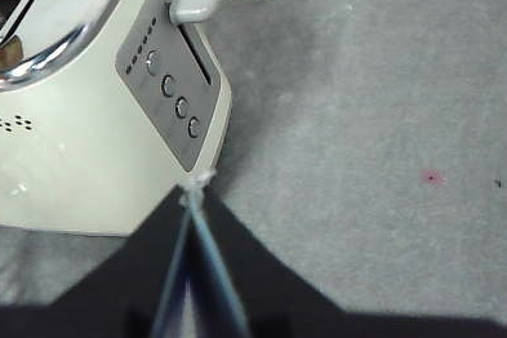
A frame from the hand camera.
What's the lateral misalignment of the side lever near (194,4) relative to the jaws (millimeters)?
left 4
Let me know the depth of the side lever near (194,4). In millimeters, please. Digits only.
340
